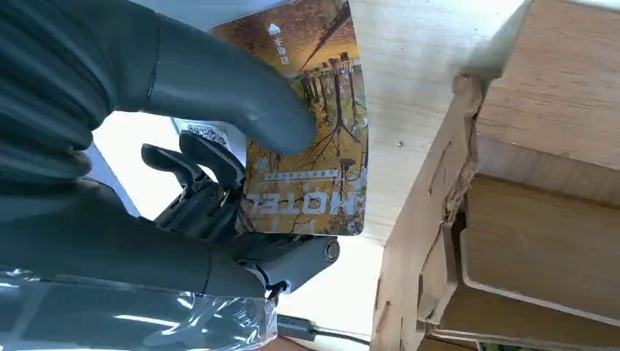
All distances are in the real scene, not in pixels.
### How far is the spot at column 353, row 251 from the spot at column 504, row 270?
Estimated: 16.3 centimeters.

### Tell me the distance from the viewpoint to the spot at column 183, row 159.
15.7 centimeters or so.

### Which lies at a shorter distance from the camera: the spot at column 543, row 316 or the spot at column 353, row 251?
The spot at column 543, row 316 is closest.

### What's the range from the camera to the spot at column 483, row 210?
Estimated at 12.6 centimeters.

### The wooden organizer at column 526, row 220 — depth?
I'd say 12.6 centimeters.

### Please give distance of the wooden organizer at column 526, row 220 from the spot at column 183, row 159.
Close to 15.6 centimeters.

